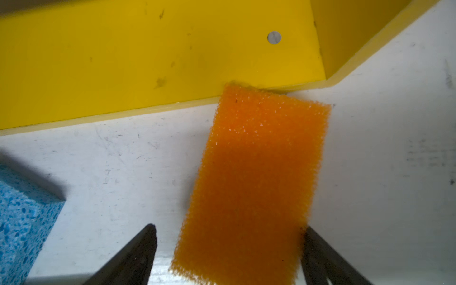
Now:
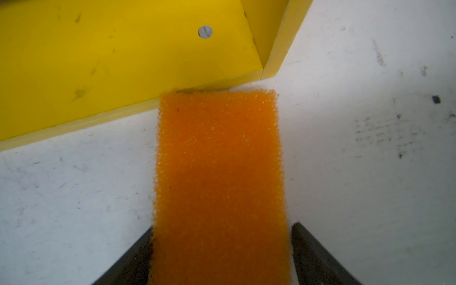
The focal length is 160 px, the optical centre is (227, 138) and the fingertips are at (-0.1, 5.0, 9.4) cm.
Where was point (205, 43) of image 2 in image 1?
[272, 49]
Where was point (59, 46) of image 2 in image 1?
[145, 39]
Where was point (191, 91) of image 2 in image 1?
[251, 88]
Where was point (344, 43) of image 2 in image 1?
[411, 60]
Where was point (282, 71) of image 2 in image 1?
[342, 83]
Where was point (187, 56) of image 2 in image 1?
[255, 59]
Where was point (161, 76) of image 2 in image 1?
[229, 75]
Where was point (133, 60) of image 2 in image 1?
[206, 58]
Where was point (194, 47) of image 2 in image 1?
[261, 51]
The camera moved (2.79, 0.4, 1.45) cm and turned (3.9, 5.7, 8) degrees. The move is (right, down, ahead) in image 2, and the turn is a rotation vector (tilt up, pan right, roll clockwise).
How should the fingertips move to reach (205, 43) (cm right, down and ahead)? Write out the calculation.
Same point in image 1: (272, 49)
Lens distortion: small
Corrected for the turn = (272, 49) rotated by (-3.9, -5.7, -8) degrees = (243, 60)
Parallax in x = 243 − 205 = 38 px
Pixels from centre = 243 − 227 = 16 px
Depth = (focal length × move right − pixels from centre × move ahead) ÷ parallax = (160 × 2.79 − 16 × 1.45) ÷ 38 = (446.4 − 23.2) ÷ 38 = 423.2 ÷ 38 = 11.1 cm
Right of the camera ≈ -1.6 cm
Down from the camera ≈ -6.2 cm
From the fingertips = (right, down, depth) − fingertips = (-1.6, -6.2, 11.1) − (-0.1, 5.0, 9.4) = (-1.5, -11.2, 1.7) cm
Between the fingers? no
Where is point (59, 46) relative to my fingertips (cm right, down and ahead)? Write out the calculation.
Same point in image 1: (145, 39)
Lens distortion: small
Corrected for the turn = (145, 39) rotated by (-3.9, -5.7, -8) degrees = (114, 61)
Parallax in x = 114 − 59 = 55 px
Pixels from centre = 114 − 227 = -113 px
Depth = (focal length × move right − pixels from centre × move ahead) ÷ parallax = (160 × 2.79 − (-113) × 1.45) ÷ 55 = (446.4 − (-163.85)) ÷ 55 = 610.25 ÷ 55 = 11.1 cm
Right of the camera ≈ -11.7 cm
Down from the camera ≈ -6.0 cm
From the fingertips = (right, down, depth) − fingertips = (-11.7, -6.0, 11.1) − (-0.1, 5.0, 9.4) = (-11.6, -11.0, 1.7) cm
Between the fingers? no
